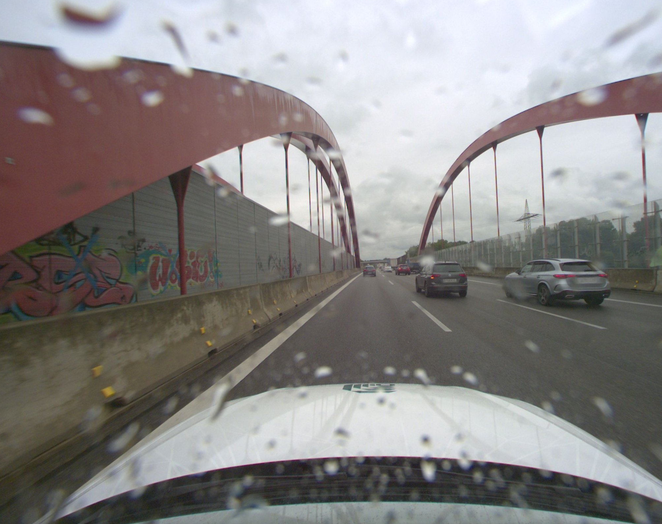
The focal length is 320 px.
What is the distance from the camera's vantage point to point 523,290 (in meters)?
12.0

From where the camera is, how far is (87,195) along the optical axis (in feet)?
15.5

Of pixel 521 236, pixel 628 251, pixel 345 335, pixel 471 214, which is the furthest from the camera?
pixel 471 214

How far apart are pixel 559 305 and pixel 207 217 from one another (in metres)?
12.1

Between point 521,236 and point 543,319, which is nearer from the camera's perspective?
point 543,319

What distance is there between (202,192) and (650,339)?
12.5m

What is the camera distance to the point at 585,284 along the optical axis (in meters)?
8.76

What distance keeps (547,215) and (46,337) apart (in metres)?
30.6

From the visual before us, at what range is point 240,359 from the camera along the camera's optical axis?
5.35 metres

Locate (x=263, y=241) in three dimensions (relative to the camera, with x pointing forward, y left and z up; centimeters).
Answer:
(1714, 341, 108)

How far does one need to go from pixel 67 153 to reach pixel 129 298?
14.1 ft

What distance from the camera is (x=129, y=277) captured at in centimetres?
796

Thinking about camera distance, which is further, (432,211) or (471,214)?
(432,211)

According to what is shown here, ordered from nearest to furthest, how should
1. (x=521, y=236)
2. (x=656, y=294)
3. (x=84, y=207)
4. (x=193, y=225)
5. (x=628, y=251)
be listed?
(x=84, y=207), (x=193, y=225), (x=656, y=294), (x=628, y=251), (x=521, y=236)

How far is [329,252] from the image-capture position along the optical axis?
42.1 m

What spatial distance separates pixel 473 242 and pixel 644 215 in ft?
102

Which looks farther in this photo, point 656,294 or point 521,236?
point 521,236

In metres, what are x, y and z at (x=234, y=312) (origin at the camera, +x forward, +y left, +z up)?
(6.78, 1.93, -1.02)

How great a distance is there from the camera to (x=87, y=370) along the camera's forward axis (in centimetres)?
341

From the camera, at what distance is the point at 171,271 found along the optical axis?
9.48 meters

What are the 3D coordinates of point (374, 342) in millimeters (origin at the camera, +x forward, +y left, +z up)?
(6165, -868, -1546)

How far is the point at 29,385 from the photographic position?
9.50 feet

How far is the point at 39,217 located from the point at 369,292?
1487cm
